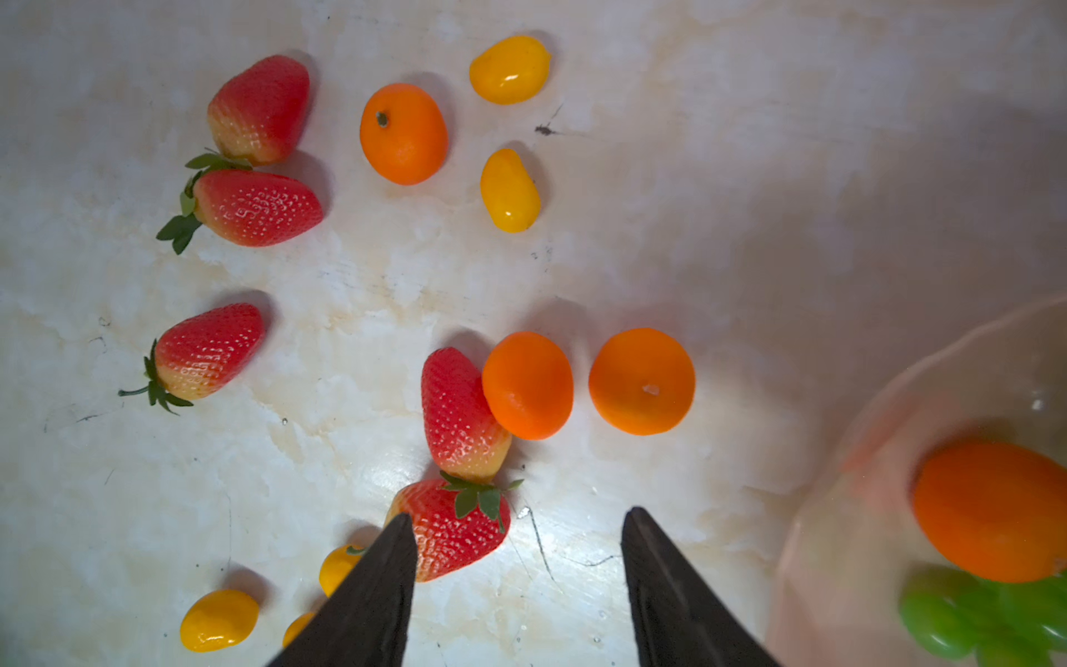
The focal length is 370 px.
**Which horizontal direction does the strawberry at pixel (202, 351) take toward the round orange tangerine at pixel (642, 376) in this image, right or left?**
right

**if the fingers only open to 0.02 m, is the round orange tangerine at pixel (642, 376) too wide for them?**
Yes

